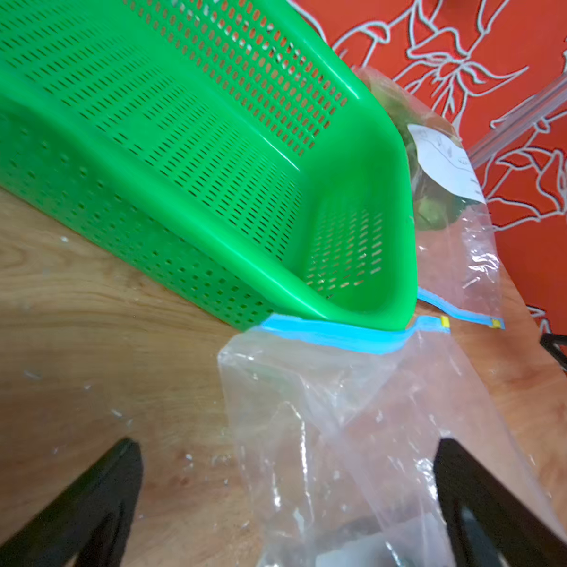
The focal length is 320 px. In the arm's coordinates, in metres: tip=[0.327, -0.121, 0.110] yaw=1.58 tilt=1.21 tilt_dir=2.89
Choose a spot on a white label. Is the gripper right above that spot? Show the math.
White label: at (443, 160)
Going straight down, the gripper lands at: (183, 486)
Error right in the picture ≈ 0.226 m
Error up in the picture ≈ 0.324 m
Picture right, in the arm's axes = (cos(yaw), sin(yaw)) = (cos(1.58), sin(1.58)) = (-0.009, 1.000)
Picture up, in the arm's axes = (-sin(yaw), cos(yaw)) = (-1.000, -0.009)
Move = error right * picture right + error up * picture up = 0.226 * (-0.009, 1.000) + 0.324 * (-1.000, -0.009) = (-0.326, 0.223) m
New position = tip + move = (0.327, -0.121) + (-0.326, 0.223) = (0.001, 0.102) m
Distance to move = sqrt((-0.326)^2 + 0.223^2) = 0.395 m
Lined up (within 0.02 m)? 0.395 >= 0.02, so no
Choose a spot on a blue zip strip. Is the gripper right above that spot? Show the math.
Blue zip strip: at (465, 315)
Going straight down, the gripper lands at: (183, 486)
Error right in the picture ≈ 0.328 m
Error up in the picture ≈ 0.192 m
Picture right, in the arm's axes = (cos(yaw), sin(yaw)) = (cos(1.58), sin(1.58)) = (-0.009, 1.000)
Picture up, in the arm's axes = (-sin(yaw), cos(yaw)) = (-1.000, -0.009)
Move = error right * picture right + error up * picture up = 0.328 * (-0.009, 1.000) + 0.192 * (-1.000, -0.009) = (-0.195, 0.326) m
New position = tip + move = (0.327, -0.121) + (-0.195, 0.326) = (0.132, 0.205) m
Distance to move = sqrt((-0.195)^2 + 0.326^2) = 0.380 m
Lined up (within 0.02 m)? 0.380 >= 0.02, so no
